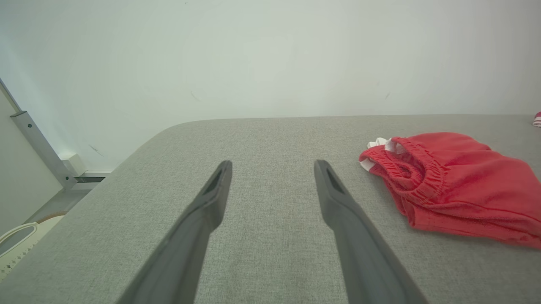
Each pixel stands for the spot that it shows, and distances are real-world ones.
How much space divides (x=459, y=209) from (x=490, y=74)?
63.6cm

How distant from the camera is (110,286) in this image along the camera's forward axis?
0.605 ft

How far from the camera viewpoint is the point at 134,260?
0.674 ft

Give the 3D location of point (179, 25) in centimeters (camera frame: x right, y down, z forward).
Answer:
(-24.9, -37.3, 55.3)

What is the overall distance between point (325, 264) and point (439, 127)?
36.8cm

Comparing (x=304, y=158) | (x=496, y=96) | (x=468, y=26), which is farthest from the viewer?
(x=496, y=96)

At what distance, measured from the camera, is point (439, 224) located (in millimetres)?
194

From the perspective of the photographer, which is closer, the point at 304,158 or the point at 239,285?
the point at 239,285

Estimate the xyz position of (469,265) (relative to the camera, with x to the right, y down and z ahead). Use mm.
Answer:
(186, 98, 179)

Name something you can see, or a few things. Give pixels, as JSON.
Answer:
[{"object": "metal post", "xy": [38, 148]}]

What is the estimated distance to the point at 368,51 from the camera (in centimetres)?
54.4

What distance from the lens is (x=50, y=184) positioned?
0.788 meters

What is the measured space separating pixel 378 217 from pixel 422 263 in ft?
0.185

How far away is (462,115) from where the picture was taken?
0.425 m

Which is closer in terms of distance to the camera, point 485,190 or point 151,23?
point 485,190

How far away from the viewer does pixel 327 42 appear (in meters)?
0.543

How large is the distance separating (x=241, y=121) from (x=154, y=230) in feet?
1.016

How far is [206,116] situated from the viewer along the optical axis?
684 mm
